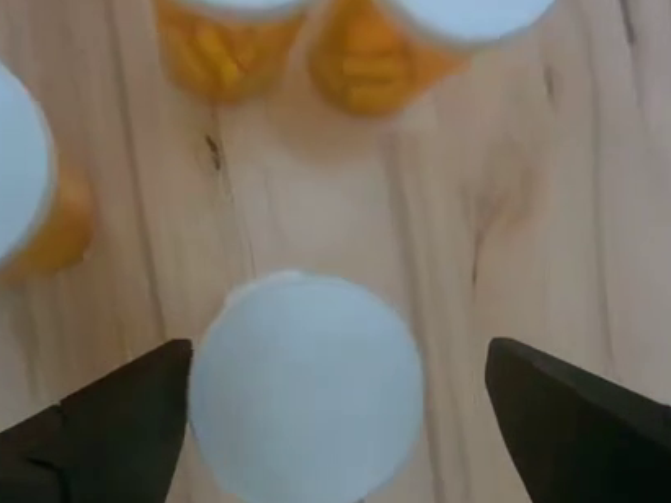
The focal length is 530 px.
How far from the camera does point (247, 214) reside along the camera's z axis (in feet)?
0.530

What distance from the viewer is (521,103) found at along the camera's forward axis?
189 millimetres

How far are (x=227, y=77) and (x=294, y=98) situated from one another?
2.6 cm

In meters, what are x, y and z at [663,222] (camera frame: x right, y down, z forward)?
(0.118, -0.010, 0.202)

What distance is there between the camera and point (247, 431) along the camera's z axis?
92 mm

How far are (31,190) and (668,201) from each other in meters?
0.209

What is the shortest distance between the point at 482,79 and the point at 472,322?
8.2 centimetres

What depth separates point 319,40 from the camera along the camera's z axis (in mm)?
160

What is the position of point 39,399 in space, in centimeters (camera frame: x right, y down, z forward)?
(-8.5, 4.2, 14.3)

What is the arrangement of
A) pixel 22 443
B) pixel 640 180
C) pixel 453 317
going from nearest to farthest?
pixel 22 443
pixel 453 317
pixel 640 180

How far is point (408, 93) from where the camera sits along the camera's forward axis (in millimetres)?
161

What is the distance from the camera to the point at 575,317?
0.191 metres

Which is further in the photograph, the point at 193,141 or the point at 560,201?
the point at 560,201

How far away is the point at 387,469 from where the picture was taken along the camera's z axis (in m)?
0.099

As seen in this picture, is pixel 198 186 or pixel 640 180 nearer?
pixel 198 186

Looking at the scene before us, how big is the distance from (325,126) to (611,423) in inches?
4.81

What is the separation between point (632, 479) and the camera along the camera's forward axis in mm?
69

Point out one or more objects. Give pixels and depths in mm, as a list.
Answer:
- white cap (306,394): 95 mm
